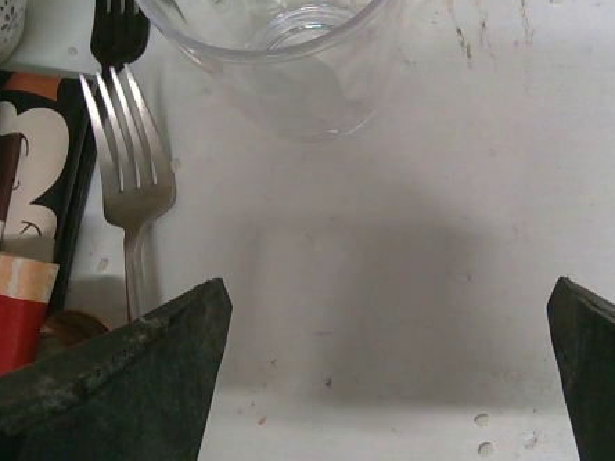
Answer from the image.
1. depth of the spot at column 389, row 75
20.0 centimetres
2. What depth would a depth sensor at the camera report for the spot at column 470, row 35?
20.0 centimetres
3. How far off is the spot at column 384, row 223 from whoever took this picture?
18.8 centimetres
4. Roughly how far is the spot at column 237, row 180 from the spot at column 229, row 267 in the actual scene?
3.2 centimetres
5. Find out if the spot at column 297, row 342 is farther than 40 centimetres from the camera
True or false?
false
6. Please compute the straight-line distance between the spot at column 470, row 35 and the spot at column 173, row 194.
12.6 centimetres
